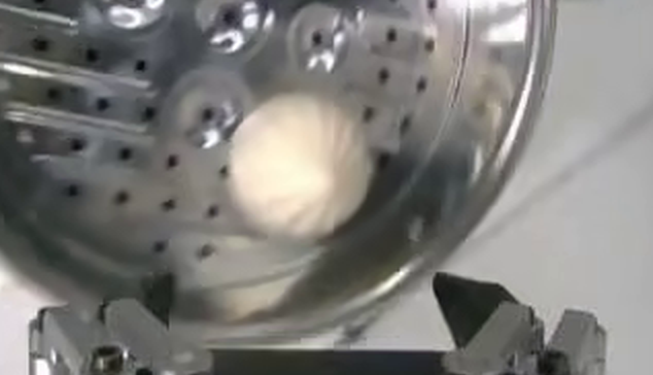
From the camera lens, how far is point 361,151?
0.344 meters

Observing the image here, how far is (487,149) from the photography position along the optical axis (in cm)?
33.2

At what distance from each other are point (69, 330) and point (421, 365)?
81 mm

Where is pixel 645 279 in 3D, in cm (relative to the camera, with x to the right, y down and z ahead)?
(29.3, 8.3, 66.1)

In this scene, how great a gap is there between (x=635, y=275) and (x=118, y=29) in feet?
1.740

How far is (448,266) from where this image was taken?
586 millimetres

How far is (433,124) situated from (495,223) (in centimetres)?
22.6

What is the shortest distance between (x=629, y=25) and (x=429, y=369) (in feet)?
1.785

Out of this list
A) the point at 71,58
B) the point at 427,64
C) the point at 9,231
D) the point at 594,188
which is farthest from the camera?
the point at 594,188

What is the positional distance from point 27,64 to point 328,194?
160 millimetres

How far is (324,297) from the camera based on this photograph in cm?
32.3

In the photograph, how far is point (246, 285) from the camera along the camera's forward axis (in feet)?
1.171

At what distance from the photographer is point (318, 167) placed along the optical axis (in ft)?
1.082

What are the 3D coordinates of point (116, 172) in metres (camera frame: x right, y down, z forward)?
(-0.108, -0.008, 0.343)

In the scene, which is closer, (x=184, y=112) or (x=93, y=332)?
(x=93, y=332)

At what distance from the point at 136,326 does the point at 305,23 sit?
0.778 feet

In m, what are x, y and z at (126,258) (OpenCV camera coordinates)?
(-0.104, 0.037, 0.352)

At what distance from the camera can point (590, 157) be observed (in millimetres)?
617

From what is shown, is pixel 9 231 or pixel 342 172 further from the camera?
pixel 342 172

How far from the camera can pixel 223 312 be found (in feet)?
1.051

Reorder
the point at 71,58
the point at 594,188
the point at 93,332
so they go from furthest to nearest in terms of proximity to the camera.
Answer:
1. the point at 594,188
2. the point at 71,58
3. the point at 93,332

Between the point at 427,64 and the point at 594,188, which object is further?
the point at 594,188

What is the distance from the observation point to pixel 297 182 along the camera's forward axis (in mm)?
331
